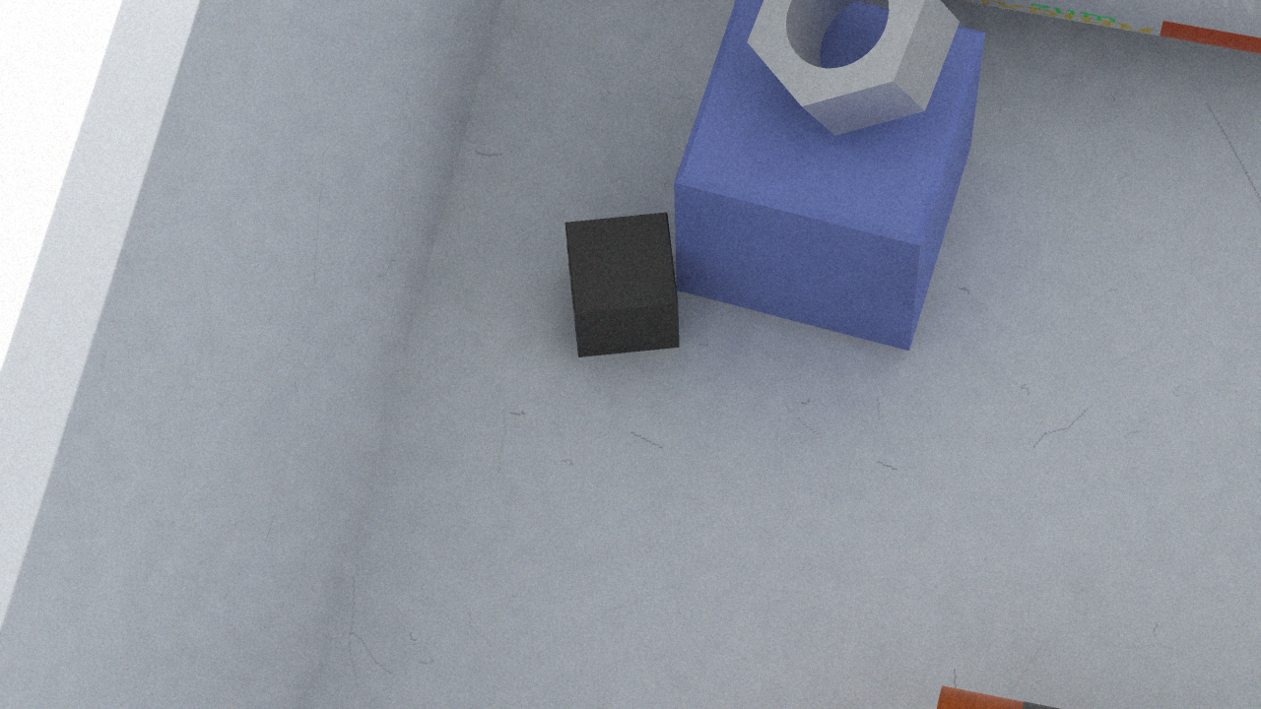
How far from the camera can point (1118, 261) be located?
74.3 cm

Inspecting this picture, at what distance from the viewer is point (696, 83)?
2.503ft

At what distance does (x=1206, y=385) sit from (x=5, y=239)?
0.810ft

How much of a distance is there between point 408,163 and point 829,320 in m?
0.09

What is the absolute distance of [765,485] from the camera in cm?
72.3

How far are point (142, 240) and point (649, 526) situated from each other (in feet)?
0.73

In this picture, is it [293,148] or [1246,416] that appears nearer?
[293,148]

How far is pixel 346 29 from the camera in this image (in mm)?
623

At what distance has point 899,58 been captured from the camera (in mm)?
678

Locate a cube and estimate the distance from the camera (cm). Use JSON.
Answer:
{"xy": [623, 285], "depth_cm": 72.0}

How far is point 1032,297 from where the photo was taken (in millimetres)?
739

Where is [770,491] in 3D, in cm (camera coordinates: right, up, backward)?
(2.8, -2.7, -72.2)

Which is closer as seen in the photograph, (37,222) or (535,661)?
(535,661)

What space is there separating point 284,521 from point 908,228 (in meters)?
0.13

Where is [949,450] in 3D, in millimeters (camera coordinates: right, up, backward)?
(63, -19, -725)

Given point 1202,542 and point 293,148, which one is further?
point 1202,542

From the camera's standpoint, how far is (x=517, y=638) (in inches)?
27.96

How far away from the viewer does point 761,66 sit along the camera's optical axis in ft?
2.32
